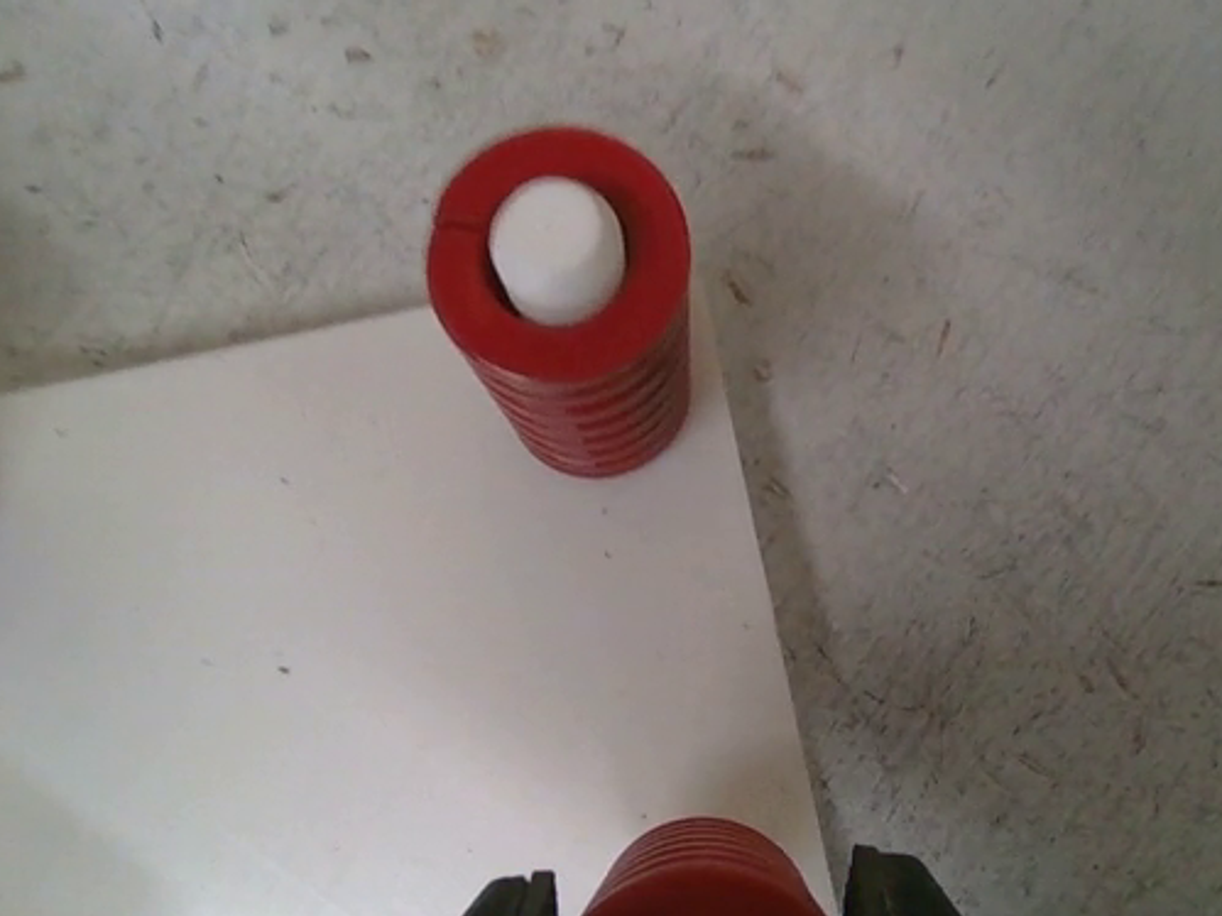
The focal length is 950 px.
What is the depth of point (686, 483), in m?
0.17
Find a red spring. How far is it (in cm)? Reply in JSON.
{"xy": [596, 393], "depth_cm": 11.9}
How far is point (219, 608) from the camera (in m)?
0.16
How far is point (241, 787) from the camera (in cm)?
15.8
